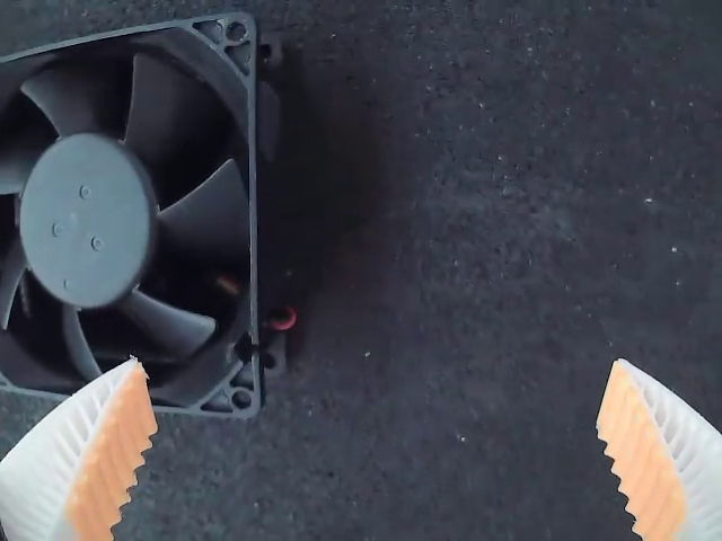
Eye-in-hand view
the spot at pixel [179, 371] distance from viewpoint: 15 cm
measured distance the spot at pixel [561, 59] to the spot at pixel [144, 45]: 11 cm
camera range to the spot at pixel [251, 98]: 13 cm
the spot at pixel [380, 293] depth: 17 cm
